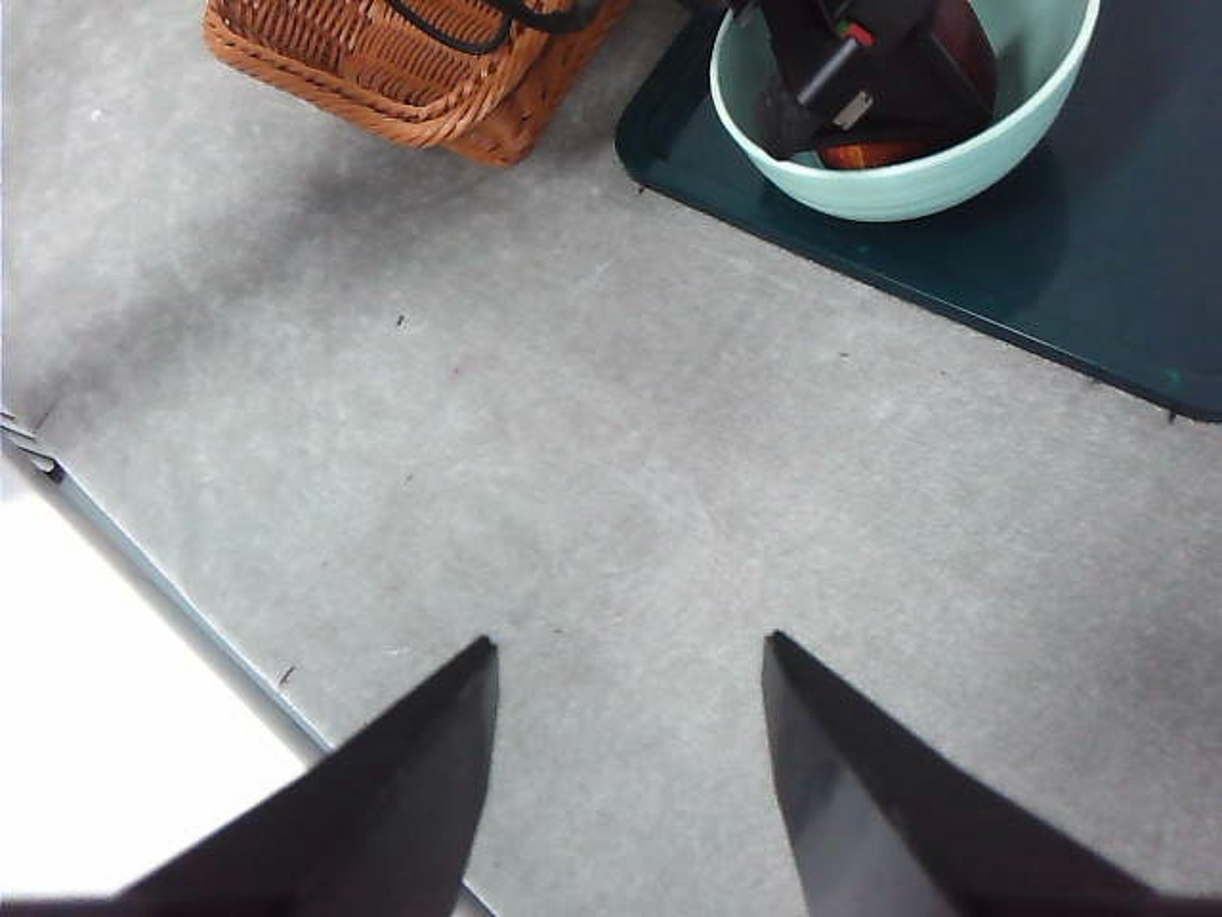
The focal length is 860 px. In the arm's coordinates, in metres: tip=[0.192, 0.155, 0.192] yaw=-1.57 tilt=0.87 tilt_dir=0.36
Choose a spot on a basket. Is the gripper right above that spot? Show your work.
Basket: at (354, 58)
Going straight down, the gripper lands at: (831, 763)
Error right in the image ≈ -0.204 m
Error up in the image ≈ 0.340 m
Image right, in the arm's axes = (cos(yaw), sin(yaw)) = (cos(-1.57), sin(-1.57)) = (0.001, -1.000)
Image up, in the arm's axes = (-sin(yaw), cos(yaw)) = (1.000, 0.001)
Move = error right × image right + error up × image up = -0.204 × (0.001, -1.000) + 0.340 × (1.000, 0.001) = (0.340, 0.204) m
Target = tip + move = (0.192, 0.155) + (0.340, 0.204) = (0.532, 0.359) m
Distance to move = √(0.340² + 0.204²) = 0.397 m
Lined up (within 0.02 m)? 0.397 ≥ 0.02, so no
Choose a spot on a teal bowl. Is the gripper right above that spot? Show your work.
Teal bowl: at (1041, 37)
Going straight down, the gripper lands at: (831, 763)
Error right in the image ≈ 0.095 m
Error up in the image ≈ 0.222 m
Image right, in the arm's axes = (cos(yaw), sin(yaw)) = (cos(-1.57), sin(-1.57)) = (0.001, -1.000)
Image up, in the arm's axes = (-sin(yaw), cos(yaw)) = (1.000, 0.001)
Move = error right × image right + error up × image up = 0.095 × (0.001, -1.000) + 0.222 × (1.000, 0.001) = (0.222, -0.095) m
Target = tip + move = (0.192, 0.155) + (0.222, -0.095) = (0.414, 0.060) m
Distance to move = √(0.222² + (-0.095)²) = 0.241 m
Lined up (within 0.02 m)? 0.241 ≥ 0.02, so no
